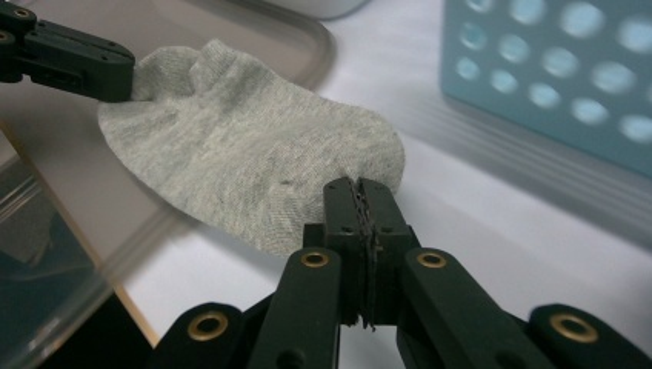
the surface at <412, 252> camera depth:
7.1 centimetres.
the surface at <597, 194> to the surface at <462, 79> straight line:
6.7 centimetres.
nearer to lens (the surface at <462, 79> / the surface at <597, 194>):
The surface at <597, 194>.
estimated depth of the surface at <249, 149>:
12.9 centimetres.
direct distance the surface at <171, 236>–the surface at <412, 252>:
11.6 centimetres.
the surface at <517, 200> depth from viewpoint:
12.6 centimetres.
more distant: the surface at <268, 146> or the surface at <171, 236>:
The surface at <171, 236>.
